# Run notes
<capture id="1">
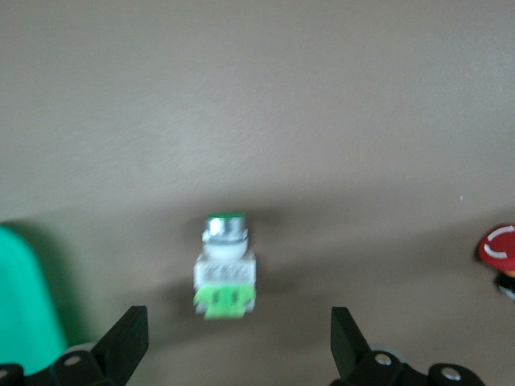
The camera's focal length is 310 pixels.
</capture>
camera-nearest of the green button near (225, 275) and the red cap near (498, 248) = green button
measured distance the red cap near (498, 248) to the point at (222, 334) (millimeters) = 199
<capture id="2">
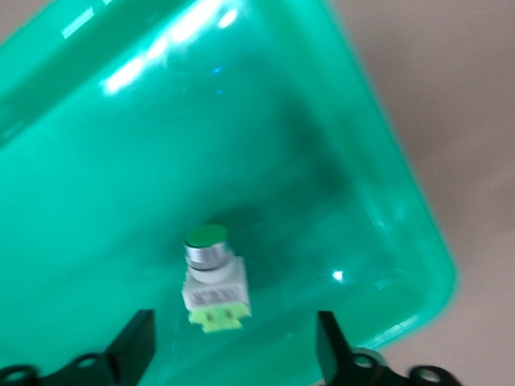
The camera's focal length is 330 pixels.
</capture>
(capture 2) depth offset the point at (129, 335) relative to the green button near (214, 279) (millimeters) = -57
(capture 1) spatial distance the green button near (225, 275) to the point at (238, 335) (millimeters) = 60
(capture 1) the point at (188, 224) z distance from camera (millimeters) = 203
